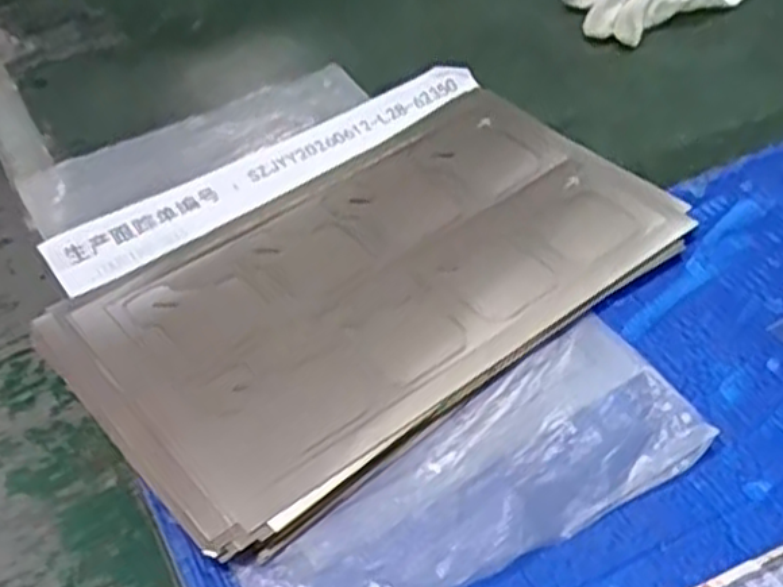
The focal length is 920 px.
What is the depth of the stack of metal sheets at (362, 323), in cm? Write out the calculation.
Edges: (130, 468), (573, 139)
True size ≈ 29.6 cm
Size in pixels = √((573 - 130)² + (468 - 139)²) = 552 px
Depth = focal length · true size / size in pixels = 920 · 29.6 / 552 = 49.3 cm
